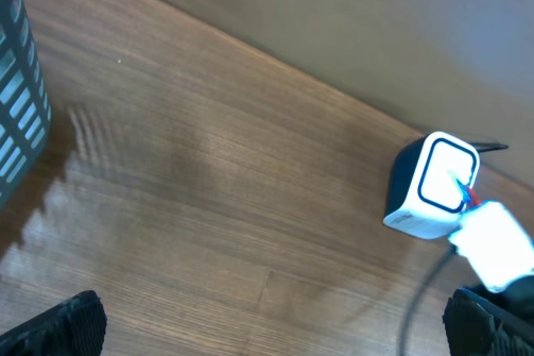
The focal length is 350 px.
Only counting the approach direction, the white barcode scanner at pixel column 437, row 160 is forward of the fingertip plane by 33 centimetres.
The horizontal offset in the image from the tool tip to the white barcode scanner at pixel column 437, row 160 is 20 centimetres to the right.
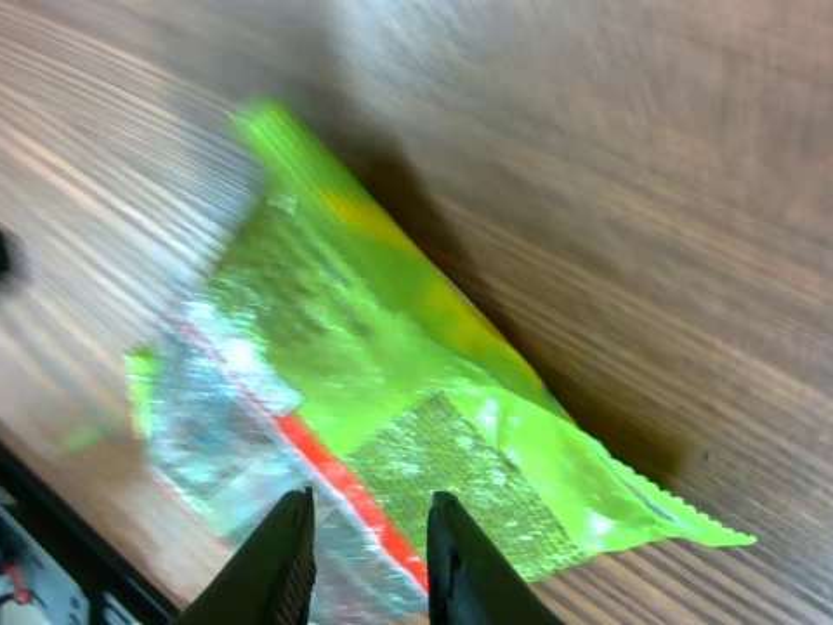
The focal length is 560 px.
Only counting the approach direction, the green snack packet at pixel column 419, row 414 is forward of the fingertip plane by 4 centimetres.
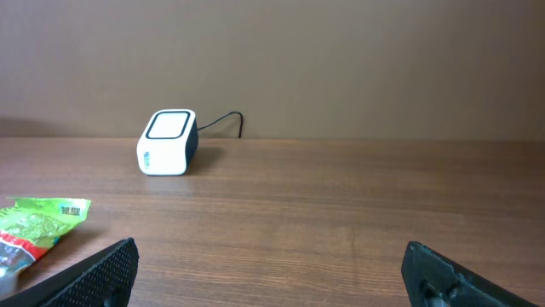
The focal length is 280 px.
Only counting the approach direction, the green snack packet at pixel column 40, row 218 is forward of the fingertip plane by 20 centimetres.
